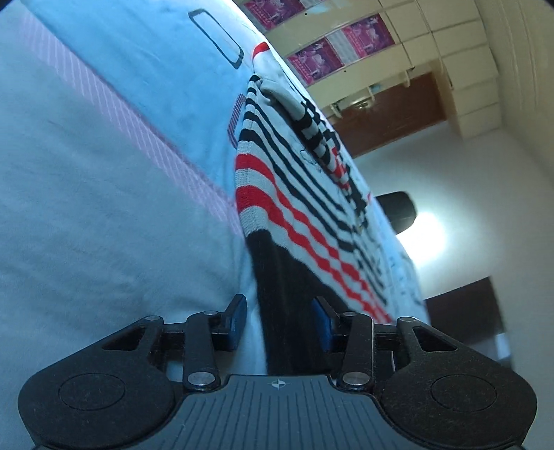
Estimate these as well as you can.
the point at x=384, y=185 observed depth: 11.5 ft.
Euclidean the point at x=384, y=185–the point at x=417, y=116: 4.0 ft.
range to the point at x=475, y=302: 5.7 ft.
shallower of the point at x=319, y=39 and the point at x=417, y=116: The point at x=319, y=39.
